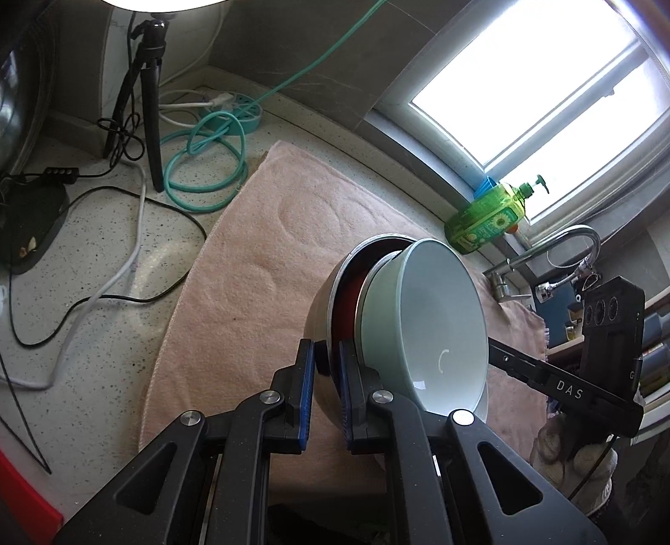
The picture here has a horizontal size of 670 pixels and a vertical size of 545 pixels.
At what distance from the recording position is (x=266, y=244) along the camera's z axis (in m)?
0.272

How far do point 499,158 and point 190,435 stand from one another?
0.800 metres

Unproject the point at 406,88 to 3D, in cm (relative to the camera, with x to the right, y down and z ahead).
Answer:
(16.5, -42.1, 47.0)

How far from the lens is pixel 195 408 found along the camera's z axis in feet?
0.558

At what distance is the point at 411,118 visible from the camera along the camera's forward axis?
0.528 m

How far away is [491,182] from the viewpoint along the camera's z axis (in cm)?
56.9

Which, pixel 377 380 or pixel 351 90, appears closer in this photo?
pixel 377 380

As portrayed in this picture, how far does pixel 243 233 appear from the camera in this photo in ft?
0.859

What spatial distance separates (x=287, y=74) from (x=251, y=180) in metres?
0.289

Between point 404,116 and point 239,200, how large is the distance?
0.476m

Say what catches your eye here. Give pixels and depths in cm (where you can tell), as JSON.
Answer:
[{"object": "teal cable", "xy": [206, 166]}, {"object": "bright window", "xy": [544, 82]}, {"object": "speckled countertop", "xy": [79, 294]}, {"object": "steel bowl", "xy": [330, 307], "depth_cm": 12.1}, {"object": "chrome faucet", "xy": [551, 241]}]

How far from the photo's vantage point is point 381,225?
1.306 ft

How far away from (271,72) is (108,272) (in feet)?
1.465

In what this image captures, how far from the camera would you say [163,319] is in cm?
21.0

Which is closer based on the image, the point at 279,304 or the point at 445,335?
the point at 445,335

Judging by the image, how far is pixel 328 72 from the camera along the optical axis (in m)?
0.379

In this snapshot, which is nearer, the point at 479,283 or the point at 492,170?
the point at 479,283

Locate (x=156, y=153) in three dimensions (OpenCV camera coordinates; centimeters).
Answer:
(-20.2, -13.7, 22.2)
